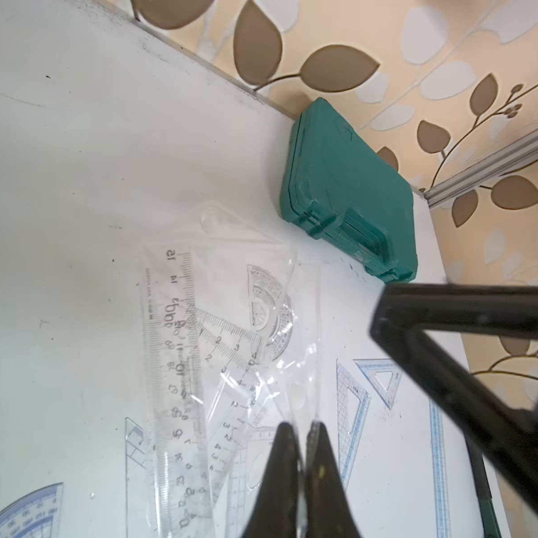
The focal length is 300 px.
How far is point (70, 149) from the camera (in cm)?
25.3
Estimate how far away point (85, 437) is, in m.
0.204
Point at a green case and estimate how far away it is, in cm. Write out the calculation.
Location: (346, 197)
Endpoints: (290, 145), (416, 271)
Span in pixels = √((416 - 290)² + (271 - 145)²) = 178 px
Actual span ≈ 25.6 cm
Distance = focal length × actual span / span in pixels = 300 × 25.6 / 178 = 43.1 cm
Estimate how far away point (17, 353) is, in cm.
19.5
